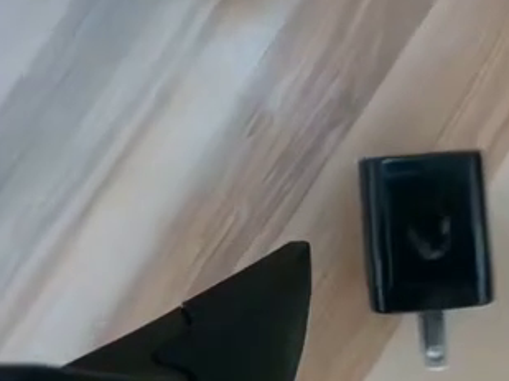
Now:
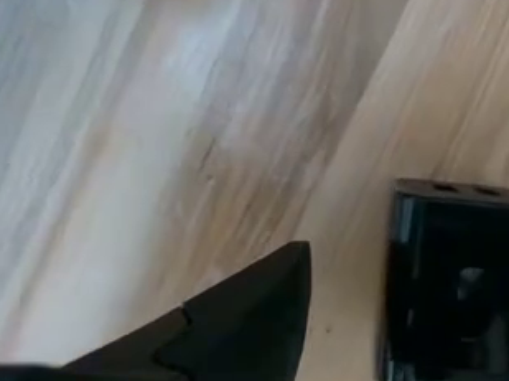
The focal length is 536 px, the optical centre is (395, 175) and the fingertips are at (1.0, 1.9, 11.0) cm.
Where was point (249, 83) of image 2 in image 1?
[292, 67]
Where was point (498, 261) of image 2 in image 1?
[446, 195]
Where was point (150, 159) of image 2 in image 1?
[206, 114]
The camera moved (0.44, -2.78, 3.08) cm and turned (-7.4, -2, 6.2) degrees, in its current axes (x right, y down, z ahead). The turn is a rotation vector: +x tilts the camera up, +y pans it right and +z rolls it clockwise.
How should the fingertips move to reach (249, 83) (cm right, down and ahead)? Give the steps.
Same point in image 1: (292, 67)
Lens distortion: small
Corrected for the turn = (292, 67) rotated by (7.4, 2, -6.2) degrees = (293, 5)
Shift in y = 5 - 83 = -78 px
Pixels from centre = 5 - 175 = -170 px
Depth = (focal length · move down - pixels from centre · move ahead) / shift = (536 · (-2.78) - (-170) · 3.08) / (-78) = (-1490.08 - (-523.6)) / (-78) = -966.48 / (-78) = 12.4 cm
Right of the camera = (x - centre x) · depth / focal length = (249 - 395) · 12.4 / 536 = -3.4 cm
Down from the camera = (y - centre y) · depth / focal length = (83 - 175) · 12.4 / 536 = -2.1 cm
From the fingertips = (right, down, depth) - fingertips = (-3.4, -2.1, 12.4) - (1.0, 1.9, 11.0) = (-4.4, -4.0, 1.4) cm
Between the fingers? no
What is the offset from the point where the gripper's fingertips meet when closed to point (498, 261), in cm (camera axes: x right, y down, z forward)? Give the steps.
Same point in image 1: (446, 195)
Lens distortion: small
Corrected for the turn = (446, 195) rotated by (7.4, 2, -6.2) degrees = (463, 119)
Shift in y = 119 - 261 = -142 px
Pixels from centre = 119 - 175 = -56 px
Depth = (focal length · move down - pixels from centre · move ahead) / shift = (536 · (-2.78) - (-56) · 3.08) / (-142) = (-1490.08 - (-172.48)) / (-142) = -1317.6 / (-142) = 9.3 cm
Right of the camera = (x - centre x) · depth / focal length = (498 - 395) · 9.3 / 536 = 1.8 cm
Down from the camera = (y - centre y) · depth / focal length = (261 - 175) · 9.3 / 536 = 1.5 cm
From the fingertips = (right, down, depth) - fingertips = (1.8, 1.5, 9.3) - (1.0, 1.9, 11.0) = (0.8, -0.4, -1.7) cm
Between the fingers? yes
